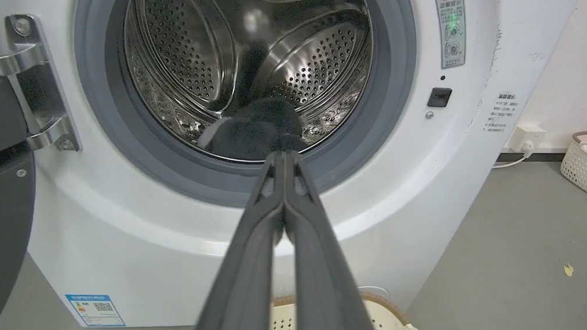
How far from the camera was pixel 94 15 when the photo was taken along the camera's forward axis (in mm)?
228

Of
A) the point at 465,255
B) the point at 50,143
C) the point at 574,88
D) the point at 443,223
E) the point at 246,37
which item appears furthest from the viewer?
the point at 574,88

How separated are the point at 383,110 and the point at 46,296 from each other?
2.365 feet

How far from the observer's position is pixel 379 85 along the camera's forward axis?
1.046 ft

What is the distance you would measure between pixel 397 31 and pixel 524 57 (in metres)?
0.136

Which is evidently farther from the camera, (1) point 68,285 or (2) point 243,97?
(2) point 243,97

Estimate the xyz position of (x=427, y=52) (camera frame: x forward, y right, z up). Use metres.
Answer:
(0.282, 0.135, 0.115)

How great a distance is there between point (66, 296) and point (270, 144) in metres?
0.399

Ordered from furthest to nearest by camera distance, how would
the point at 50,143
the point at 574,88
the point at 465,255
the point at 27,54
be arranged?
the point at 574,88 > the point at 465,255 > the point at 50,143 > the point at 27,54

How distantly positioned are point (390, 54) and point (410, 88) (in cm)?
4.7

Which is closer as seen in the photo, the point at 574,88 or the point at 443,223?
the point at 443,223

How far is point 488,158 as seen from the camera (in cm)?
34.9

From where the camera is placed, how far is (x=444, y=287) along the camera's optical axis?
663 mm

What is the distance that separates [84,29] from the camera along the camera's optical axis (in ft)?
0.770

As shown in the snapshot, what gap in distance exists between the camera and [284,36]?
61.4 cm

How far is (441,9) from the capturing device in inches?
10.11

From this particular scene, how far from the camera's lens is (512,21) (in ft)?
0.823

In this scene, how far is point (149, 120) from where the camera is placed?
0.369m

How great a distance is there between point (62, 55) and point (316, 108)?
52.3 centimetres

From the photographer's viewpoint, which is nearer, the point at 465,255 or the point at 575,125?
the point at 465,255

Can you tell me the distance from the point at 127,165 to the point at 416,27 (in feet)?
1.151

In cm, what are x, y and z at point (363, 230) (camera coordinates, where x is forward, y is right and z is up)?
(40.5, 9.4, -9.1)

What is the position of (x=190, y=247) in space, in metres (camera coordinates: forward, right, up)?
(0.400, -0.146, -0.116)
